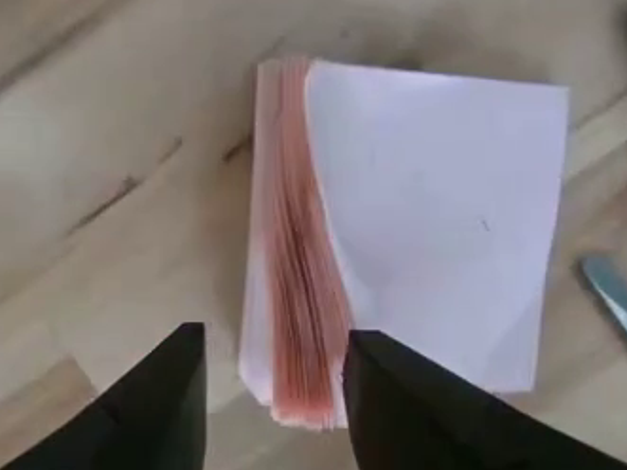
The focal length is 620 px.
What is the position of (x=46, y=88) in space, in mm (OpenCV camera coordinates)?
(-54, -30, 118)

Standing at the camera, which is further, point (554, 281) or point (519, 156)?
point (554, 281)

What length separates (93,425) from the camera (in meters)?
0.07

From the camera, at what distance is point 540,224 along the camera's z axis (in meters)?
0.15

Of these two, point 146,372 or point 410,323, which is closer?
point 146,372

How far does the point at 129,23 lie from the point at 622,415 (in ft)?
0.54

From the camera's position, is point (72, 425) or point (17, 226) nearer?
point (72, 425)

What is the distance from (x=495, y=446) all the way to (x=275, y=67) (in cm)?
8.8

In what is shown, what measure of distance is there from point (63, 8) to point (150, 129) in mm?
29

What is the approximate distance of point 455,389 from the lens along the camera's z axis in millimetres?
81

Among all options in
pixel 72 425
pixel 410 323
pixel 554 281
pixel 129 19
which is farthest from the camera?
pixel 554 281

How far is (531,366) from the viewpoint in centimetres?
15.8

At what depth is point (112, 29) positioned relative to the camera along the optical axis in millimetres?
119

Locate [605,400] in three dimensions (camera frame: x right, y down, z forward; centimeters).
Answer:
(7.8, 4.5, 17.8)

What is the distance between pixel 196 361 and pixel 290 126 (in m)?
0.06

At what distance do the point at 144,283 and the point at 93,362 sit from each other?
2.2 cm

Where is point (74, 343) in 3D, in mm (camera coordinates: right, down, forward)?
(-53, 24, 130)

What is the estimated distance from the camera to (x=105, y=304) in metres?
0.13

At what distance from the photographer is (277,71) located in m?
0.13

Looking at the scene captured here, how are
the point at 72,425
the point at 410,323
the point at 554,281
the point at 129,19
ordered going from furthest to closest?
the point at 554,281 → the point at 410,323 → the point at 129,19 → the point at 72,425

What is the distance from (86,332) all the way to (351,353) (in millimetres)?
64

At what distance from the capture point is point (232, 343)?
139 mm

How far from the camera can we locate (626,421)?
0.18 m
